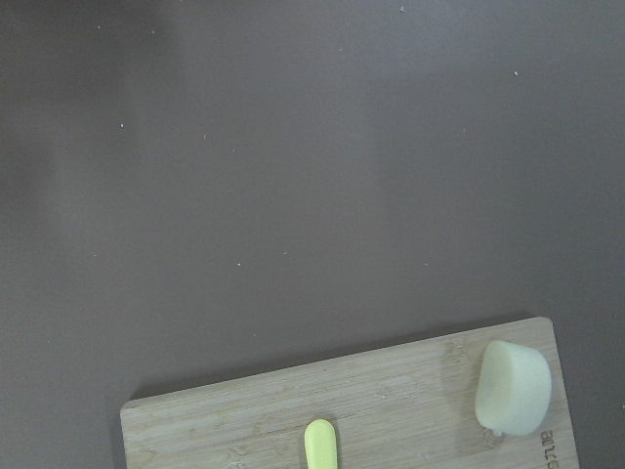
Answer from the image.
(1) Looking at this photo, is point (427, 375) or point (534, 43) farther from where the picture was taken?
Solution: Point (534, 43).
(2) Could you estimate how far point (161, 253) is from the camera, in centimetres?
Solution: ~34 cm.
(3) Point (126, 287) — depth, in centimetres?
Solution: ~33 cm.
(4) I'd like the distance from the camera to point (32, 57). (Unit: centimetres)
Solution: ~33 cm.
